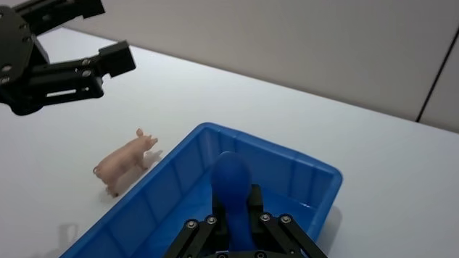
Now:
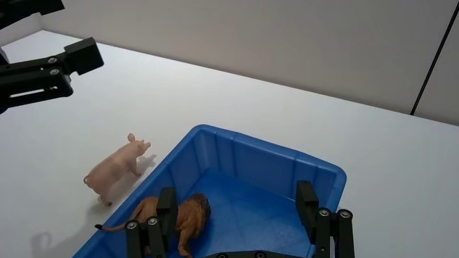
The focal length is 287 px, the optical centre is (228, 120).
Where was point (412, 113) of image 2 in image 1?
[417, 120]
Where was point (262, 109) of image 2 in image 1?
[267, 110]
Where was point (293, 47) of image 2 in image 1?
[300, 51]
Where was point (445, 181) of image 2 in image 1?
[445, 188]
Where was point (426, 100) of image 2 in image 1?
[430, 107]
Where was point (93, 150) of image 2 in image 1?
[103, 143]
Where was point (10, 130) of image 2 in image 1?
[27, 121]
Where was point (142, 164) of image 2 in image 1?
[149, 159]
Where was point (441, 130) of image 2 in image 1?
[444, 138]
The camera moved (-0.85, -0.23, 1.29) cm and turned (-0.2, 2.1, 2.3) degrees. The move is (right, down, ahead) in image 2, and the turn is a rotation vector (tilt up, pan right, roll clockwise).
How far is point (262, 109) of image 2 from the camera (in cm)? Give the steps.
In image 1: (267, 110)
Lens distortion: small
Corrected for the turn = (267, 110) rotated by (0.2, -2.1, -2.3) degrees = (256, 108)
Parallax in x = 256 − 262 = -6 px, too small to triangulate
Depth by eye ≈ 47.6 cm
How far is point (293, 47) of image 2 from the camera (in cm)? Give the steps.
In image 1: (300, 51)
Lens distortion: small
Corrected for the turn = (300, 51) rotated by (0.2, -2.1, -2.3) degrees = (286, 48)
Parallax in x = 286 − 293 = -7 px, too small to triangulate
Depth by eye ≈ 48.5 cm
